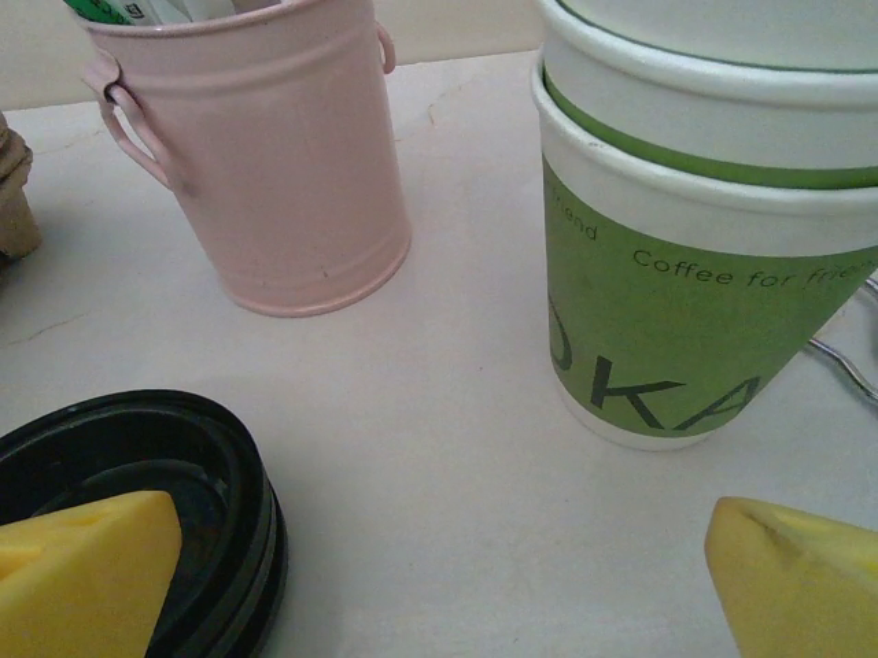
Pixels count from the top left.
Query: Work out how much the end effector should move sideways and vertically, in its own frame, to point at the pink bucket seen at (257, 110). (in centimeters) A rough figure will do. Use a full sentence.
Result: The gripper should go 6 cm to the left and 6 cm up.
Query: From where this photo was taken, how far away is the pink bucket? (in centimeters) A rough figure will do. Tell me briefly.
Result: The pink bucket is at a depth of 16 cm.
